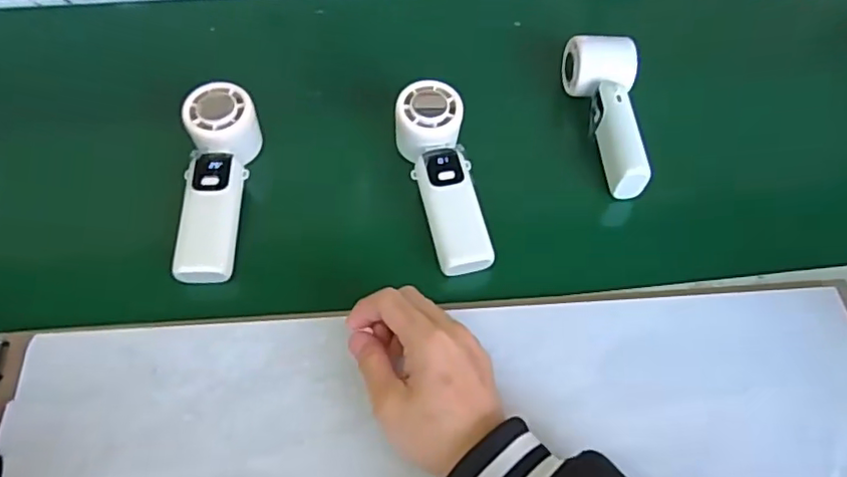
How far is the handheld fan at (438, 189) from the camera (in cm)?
49.8
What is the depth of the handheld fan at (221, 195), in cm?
48.5
